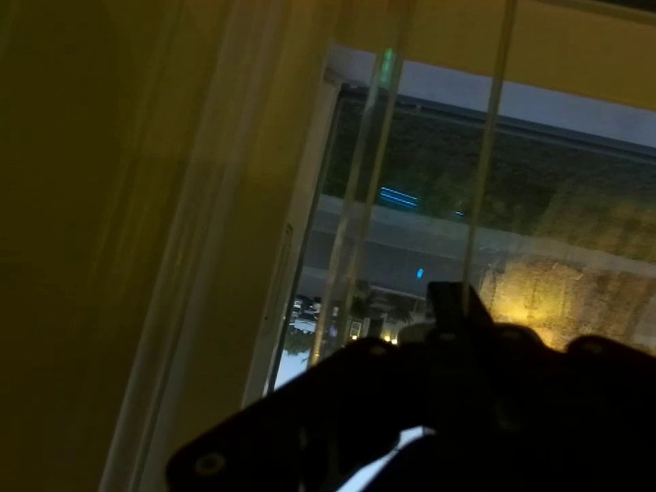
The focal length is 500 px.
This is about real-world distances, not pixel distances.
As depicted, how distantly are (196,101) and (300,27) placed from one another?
2.07 inches

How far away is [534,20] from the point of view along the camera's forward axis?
0.675 feet

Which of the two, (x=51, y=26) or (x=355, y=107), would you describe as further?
(x=355, y=107)

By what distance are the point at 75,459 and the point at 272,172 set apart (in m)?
0.110

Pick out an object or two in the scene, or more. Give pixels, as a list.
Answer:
- thin cord (486,137)
- clear rod (387,65)

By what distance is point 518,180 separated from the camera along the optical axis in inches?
10.89

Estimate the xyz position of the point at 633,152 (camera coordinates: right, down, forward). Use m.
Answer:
(0.167, -0.052, 0.264)

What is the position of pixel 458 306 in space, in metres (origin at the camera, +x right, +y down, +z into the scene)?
(0.038, 0.018, 0.144)

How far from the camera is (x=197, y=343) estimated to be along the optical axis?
0.576ft

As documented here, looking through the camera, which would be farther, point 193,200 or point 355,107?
point 355,107

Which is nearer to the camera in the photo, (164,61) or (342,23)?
(164,61)

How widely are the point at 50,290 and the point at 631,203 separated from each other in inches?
10.98

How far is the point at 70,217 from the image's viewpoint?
0.155m

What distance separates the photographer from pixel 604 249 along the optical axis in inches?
10.86

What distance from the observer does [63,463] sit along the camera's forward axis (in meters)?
0.152

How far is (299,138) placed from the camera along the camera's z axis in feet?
0.626

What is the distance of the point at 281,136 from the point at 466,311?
0.094 meters

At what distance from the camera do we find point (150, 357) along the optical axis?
163 millimetres
